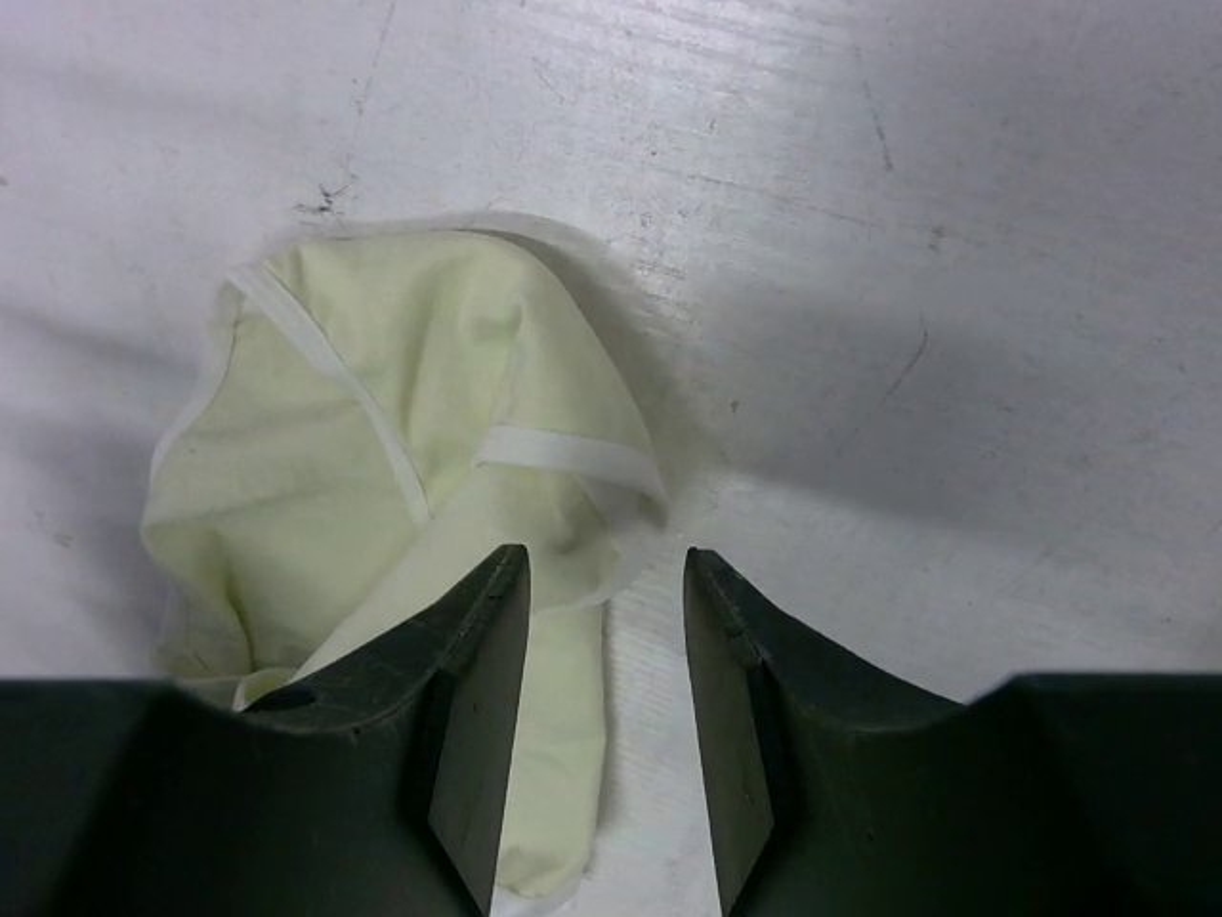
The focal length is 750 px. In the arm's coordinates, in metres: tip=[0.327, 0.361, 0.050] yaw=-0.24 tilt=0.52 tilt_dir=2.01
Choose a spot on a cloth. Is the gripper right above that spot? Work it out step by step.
Cloth: at (409, 405)
Spot straight below the gripper: (622, 504)
Offset right in the image ≈ -0.059 m
Offset up in the image ≈ 0.011 m
Image right, in the arm's axes = (cos(yaw), sin(yaw)) = (cos(-0.24), sin(-0.24)) = (0.971, -0.238)
Image up, in the arm's axes = (-sin(yaw), cos(yaw)) = (0.238, 0.971)
Move = offset right × image right + offset up × image up = -0.059 × (0.971, -0.238) + 0.011 × (0.238, 0.971) = (-0.055, 0.025) m
Target = tip + move = (0.327, 0.361) + (-0.055, 0.025) = (0.272, 0.386) m
Distance to move = √((-0.055)² + 0.025²) = 0.060 m
Lined up (within 0.02 m)? 0.060 ≥ 0.02, so no
